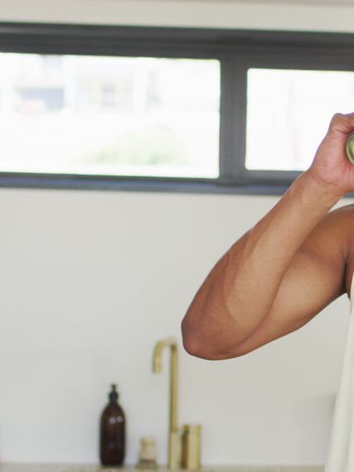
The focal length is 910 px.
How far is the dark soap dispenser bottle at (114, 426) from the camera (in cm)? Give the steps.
Opposite edges: (113, 383), (111, 467)
Physical size ≈ 24.9 cm
Apparent size = √((113 - 111)² + (467 - 383)²) = 84 px
Depth = focal length × physical size / apparent size = 910 × 24.9 / 84 = 269.8 cm
